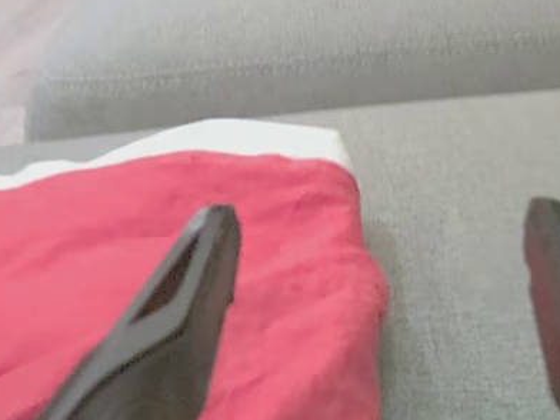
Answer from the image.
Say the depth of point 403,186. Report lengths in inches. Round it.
Approximately 12 in
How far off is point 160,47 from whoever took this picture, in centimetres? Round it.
Approximately 54 cm
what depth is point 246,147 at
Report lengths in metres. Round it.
Approximately 0.25 m
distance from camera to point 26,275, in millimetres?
Approximately 220 mm
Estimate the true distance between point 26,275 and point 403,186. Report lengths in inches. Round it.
Approximately 6 in
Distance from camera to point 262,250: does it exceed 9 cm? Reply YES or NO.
YES
